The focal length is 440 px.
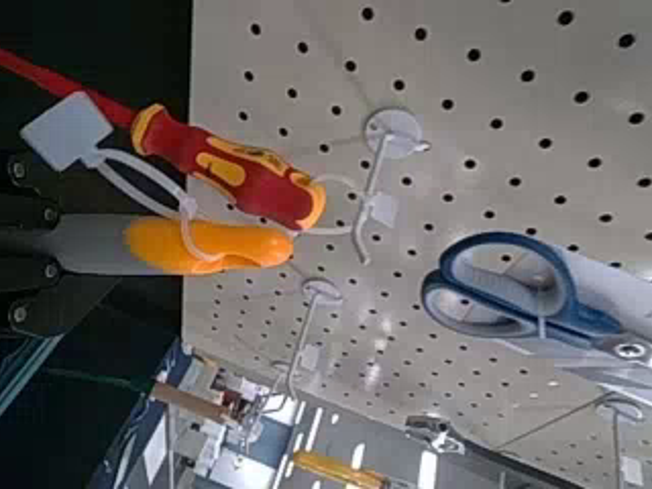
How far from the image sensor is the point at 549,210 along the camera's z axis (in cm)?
27.9

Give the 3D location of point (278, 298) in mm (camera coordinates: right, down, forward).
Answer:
(-47, 53, 428)

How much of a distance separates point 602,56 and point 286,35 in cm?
15.8

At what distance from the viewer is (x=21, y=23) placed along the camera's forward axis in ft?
1.010

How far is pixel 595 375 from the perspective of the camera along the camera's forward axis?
0.242 m

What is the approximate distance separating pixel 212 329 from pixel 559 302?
15.46 inches

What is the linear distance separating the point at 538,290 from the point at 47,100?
0.387m

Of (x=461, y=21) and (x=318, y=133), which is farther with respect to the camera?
(x=318, y=133)

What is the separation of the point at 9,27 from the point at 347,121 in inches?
10.36

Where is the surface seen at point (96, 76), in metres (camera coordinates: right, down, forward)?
(-0.173, -0.127, 0.324)

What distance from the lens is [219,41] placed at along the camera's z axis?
0.855 ft

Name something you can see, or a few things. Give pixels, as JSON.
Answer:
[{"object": "brush handle", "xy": [206, 245]}]

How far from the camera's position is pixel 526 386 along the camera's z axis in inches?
16.38

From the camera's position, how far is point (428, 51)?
0.766 ft

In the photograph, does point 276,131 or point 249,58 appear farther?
point 276,131

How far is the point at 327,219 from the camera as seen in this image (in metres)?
0.336

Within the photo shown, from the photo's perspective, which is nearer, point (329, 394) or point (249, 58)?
point (249, 58)

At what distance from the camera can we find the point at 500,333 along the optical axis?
233 millimetres
